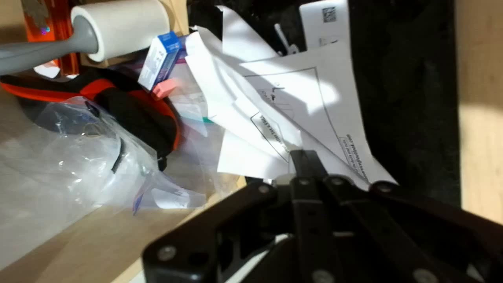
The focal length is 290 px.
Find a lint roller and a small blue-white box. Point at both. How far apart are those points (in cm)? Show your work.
Lint roller: pixel (118, 26), depth ≈ 35.2 cm
Small blue-white box: pixel (165, 49), depth ≈ 39.3 cm
Offset across the image ≈ 4.8 cm
Depth offset = 39.3 - 35.2 = 4.1 cm
Distance = √(offset across the image² + depth offset²) = √(4.8² + 4.1²) = 6.3 cm
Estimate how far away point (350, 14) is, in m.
0.251
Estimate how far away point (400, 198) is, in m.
0.114
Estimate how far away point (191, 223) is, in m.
0.099
